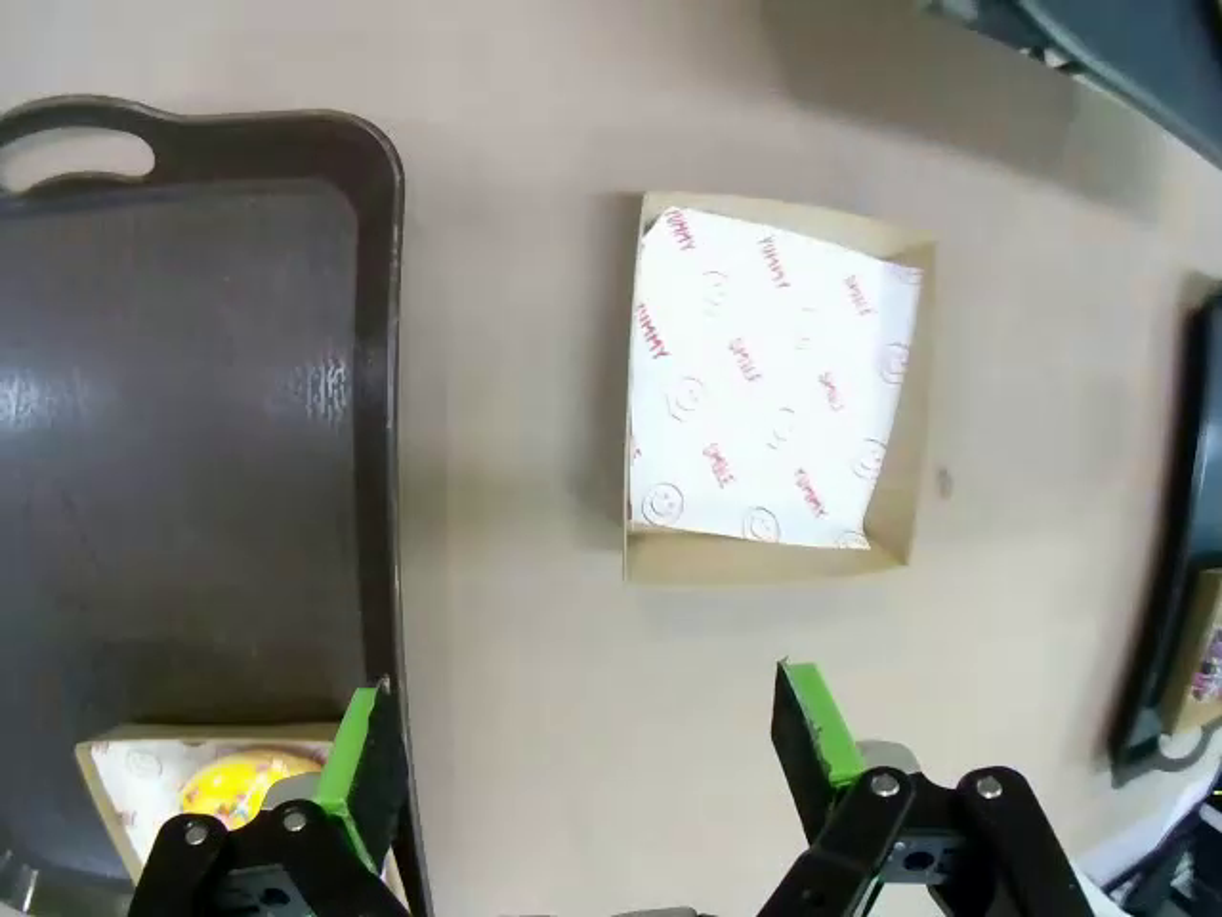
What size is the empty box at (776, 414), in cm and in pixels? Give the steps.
True size ≈ 15.0 cm
Edge pixels: (768, 582), (787, 204)
Size in pixels = √((787 - 768)² + (582 - 204)²) = 378 px
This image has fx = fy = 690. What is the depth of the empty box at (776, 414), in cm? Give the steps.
Depth = focal length · true size / size in pixels = 690 · 15.0 / 378 = 27.4 cm
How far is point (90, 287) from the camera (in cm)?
21.2
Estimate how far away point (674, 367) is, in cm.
27.0
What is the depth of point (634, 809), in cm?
31.5
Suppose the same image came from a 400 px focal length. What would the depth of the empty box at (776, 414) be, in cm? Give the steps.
Depth = focal length · true size / size in pixels = 400 · 15.0 / 378 = 15.9 cm
